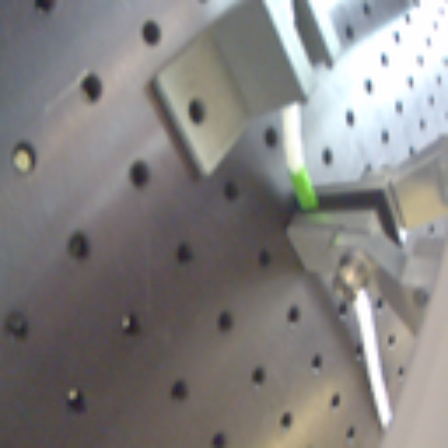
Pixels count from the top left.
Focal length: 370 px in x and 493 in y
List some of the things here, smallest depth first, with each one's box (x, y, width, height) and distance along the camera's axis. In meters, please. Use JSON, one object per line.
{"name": "metal angle bracket", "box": [154, 0, 161, 175], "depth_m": 0.116}
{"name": "silver metal rod", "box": [354, 290, 38, 140], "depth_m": 0.166}

